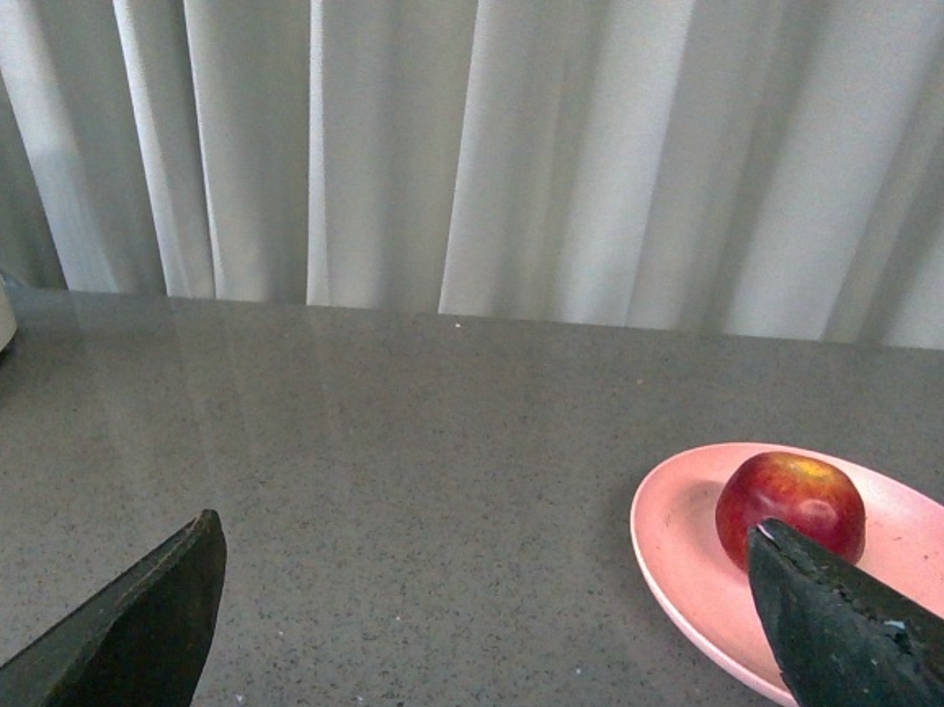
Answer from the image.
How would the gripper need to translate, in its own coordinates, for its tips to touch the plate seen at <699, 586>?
Right: 0.164 m, down: 0.230 m, forward: 0.212 m
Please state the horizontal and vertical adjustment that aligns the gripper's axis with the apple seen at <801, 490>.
Right: 0.215 m, down: 0.166 m
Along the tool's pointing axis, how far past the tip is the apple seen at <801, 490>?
About 0.225 m
